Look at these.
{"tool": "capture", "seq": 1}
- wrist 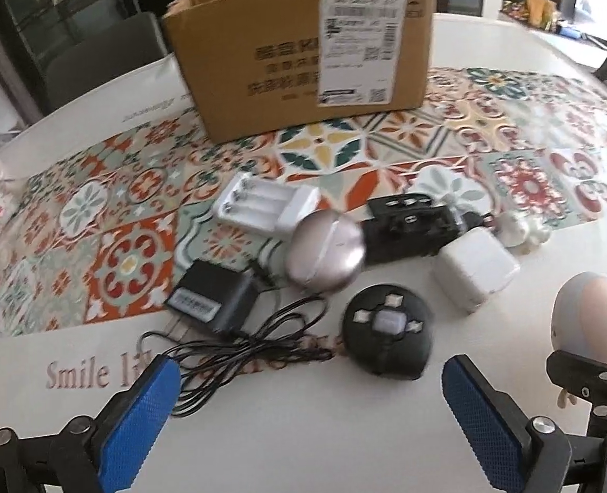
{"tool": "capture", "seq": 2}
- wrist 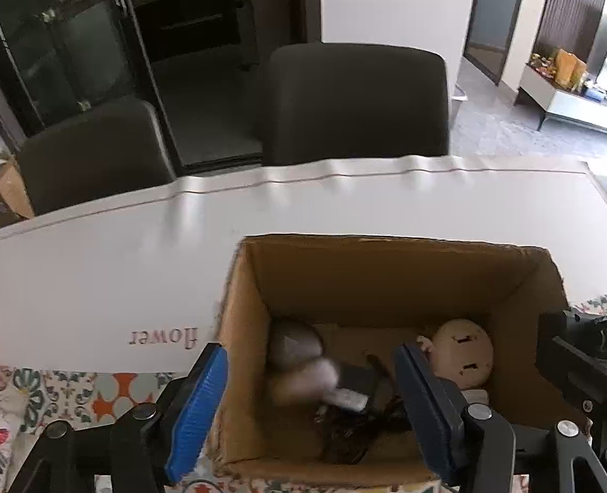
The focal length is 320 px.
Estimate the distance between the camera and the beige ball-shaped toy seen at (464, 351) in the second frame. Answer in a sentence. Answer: The camera is separated from the beige ball-shaped toy seen at (464, 351) in the second frame by 10.2 in.
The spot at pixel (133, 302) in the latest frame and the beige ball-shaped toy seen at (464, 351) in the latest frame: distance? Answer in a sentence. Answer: The actual distance between the spot at pixel (133, 302) in the latest frame and the beige ball-shaped toy seen at (464, 351) in the latest frame is close to 15.1 in.
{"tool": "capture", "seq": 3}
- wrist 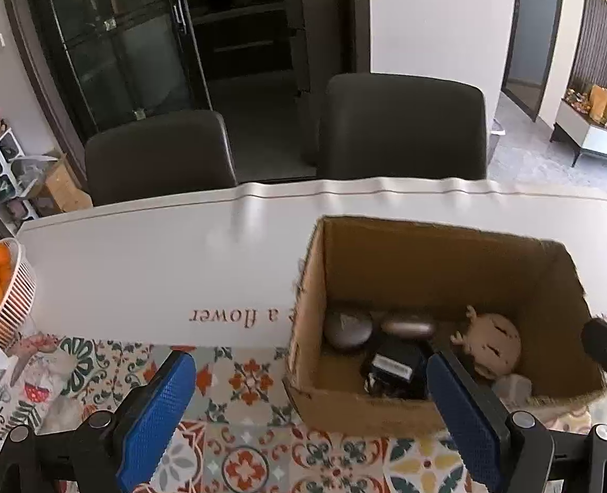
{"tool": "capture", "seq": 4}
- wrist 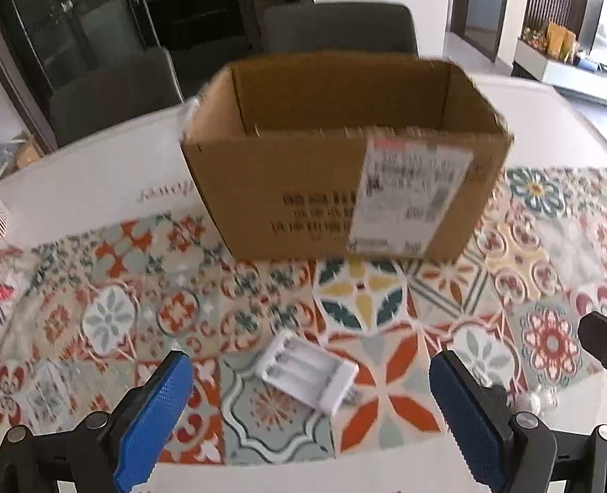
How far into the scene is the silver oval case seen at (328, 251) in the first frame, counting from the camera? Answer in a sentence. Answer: Relative to the camera, the silver oval case seen at (328, 251) in the first frame sits at a depth of 7.9 in.
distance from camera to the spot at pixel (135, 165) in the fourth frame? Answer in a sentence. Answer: The camera is separated from the spot at pixel (135, 165) in the fourth frame by 18.6 in.
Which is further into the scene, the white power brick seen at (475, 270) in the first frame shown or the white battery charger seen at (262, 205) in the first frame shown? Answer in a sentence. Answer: Ranking the white power brick seen at (475, 270) in the first frame shown and the white battery charger seen at (262, 205) in the first frame shown by depth, the farther comes out as the white battery charger.
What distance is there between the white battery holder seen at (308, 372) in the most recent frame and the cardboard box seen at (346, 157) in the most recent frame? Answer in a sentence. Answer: The white battery holder seen at (308, 372) in the most recent frame and the cardboard box seen at (346, 157) in the most recent frame are 6.8 in apart.
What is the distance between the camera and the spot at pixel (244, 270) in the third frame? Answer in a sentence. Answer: The spot at pixel (244, 270) in the third frame appears at a camera distance of 17.4 in.
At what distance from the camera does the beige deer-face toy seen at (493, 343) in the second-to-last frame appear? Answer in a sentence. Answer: In camera coordinates, the beige deer-face toy seen at (493, 343) in the second-to-last frame has a depth of 11.1 in.
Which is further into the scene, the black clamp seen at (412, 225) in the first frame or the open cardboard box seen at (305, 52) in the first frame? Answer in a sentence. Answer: Comparing the black clamp seen at (412, 225) in the first frame with the open cardboard box seen at (305, 52) in the first frame, the object at greater depth is the open cardboard box.
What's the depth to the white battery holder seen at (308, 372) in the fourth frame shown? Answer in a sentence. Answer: The picture puts the white battery holder seen at (308, 372) in the fourth frame shown at a depth of 10.1 in.
